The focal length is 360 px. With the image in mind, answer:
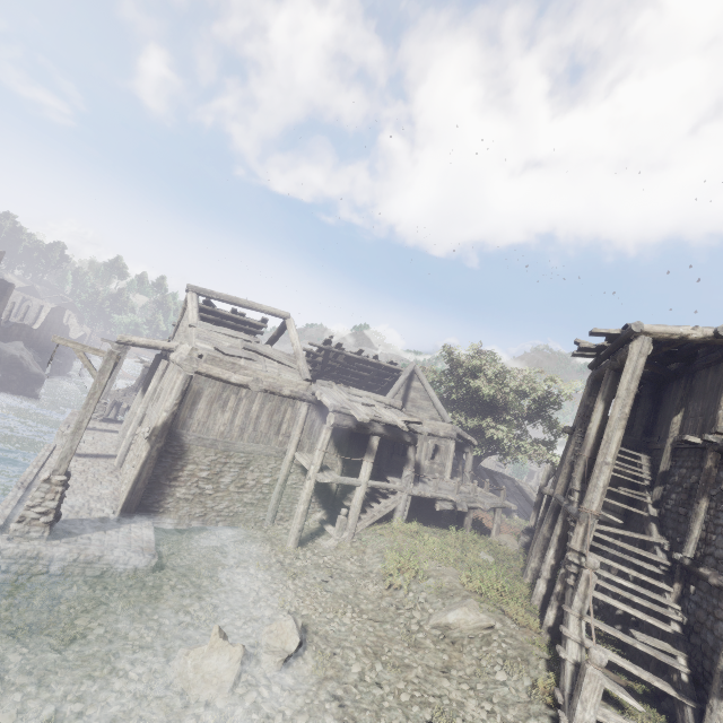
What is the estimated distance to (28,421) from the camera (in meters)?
22.3

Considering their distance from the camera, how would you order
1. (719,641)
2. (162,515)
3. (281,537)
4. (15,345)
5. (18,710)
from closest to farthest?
1. (18,710)
2. (719,641)
3. (162,515)
4. (281,537)
5. (15,345)

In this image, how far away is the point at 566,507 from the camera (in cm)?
1123

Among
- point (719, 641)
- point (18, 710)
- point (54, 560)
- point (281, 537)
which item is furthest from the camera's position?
point (281, 537)

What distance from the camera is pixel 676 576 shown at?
852cm

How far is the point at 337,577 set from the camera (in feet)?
38.3

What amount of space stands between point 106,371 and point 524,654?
12780 mm

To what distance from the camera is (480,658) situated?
27.2ft

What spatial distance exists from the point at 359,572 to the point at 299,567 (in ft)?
6.68

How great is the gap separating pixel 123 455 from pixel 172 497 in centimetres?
487

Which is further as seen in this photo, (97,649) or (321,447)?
(321,447)

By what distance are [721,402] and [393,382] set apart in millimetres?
17703

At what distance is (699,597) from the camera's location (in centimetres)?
764

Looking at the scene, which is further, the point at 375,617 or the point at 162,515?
the point at 162,515

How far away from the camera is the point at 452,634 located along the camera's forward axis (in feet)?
30.3

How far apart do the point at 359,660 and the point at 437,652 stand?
1990 millimetres

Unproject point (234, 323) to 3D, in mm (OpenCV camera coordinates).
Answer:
(-6855, -2041, 19500)

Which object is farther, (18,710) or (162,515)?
(162,515)

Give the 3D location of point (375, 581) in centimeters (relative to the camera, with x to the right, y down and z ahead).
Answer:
(46, 718, 1180)

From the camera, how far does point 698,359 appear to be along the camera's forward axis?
36.4ft

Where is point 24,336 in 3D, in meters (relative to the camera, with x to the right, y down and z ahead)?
(-43.43, -3.27, 46.56)

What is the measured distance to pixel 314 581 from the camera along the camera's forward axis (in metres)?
11.2

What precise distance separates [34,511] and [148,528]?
3302mm
